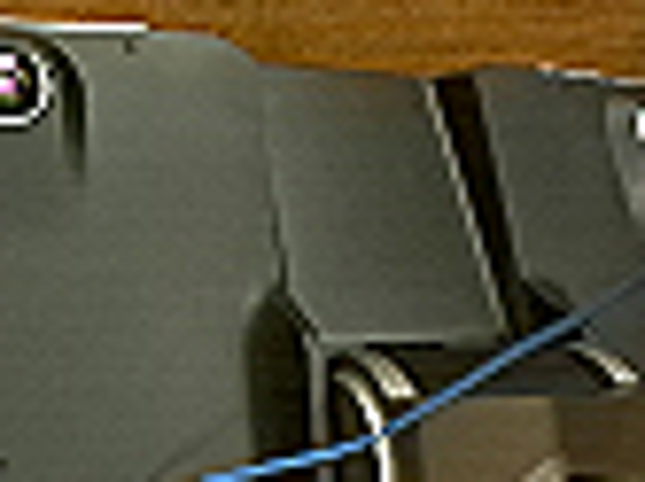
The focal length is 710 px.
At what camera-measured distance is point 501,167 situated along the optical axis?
0.58m

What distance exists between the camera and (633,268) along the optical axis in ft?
2.00

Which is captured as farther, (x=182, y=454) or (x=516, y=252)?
(x=516, y=252)

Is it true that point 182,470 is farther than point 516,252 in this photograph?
No

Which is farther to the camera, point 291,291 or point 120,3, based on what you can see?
point 120,3

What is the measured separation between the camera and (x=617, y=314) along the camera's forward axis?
59.4cm

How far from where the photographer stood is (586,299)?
57.7cm

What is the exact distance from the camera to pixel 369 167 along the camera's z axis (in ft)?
1.85

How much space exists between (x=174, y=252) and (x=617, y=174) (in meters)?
0.40

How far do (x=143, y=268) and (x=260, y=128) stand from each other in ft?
0.43

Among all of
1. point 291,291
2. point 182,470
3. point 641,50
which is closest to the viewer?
point 182,470

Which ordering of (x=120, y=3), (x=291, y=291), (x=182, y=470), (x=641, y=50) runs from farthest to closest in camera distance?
(x=641, y=50), (x=120, y=3), (x=291, y=291), (x=182, y=470)

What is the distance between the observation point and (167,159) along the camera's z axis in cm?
45.5

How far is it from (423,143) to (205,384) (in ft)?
0.95

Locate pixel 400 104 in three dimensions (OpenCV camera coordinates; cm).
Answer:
(6.2, -11.2, 60.2)

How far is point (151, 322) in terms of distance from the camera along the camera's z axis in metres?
0.42

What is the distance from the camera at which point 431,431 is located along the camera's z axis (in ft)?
1.11

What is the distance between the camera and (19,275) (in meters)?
0.40

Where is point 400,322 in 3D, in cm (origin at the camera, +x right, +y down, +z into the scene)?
(5.6, 6.1, 52.8)

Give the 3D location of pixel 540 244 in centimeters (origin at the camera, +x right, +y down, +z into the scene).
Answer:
(16.7, 0.4, 57.4)

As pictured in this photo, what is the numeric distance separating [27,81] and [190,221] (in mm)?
133

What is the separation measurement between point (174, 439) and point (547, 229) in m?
0.34

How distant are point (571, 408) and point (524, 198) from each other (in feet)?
1.02
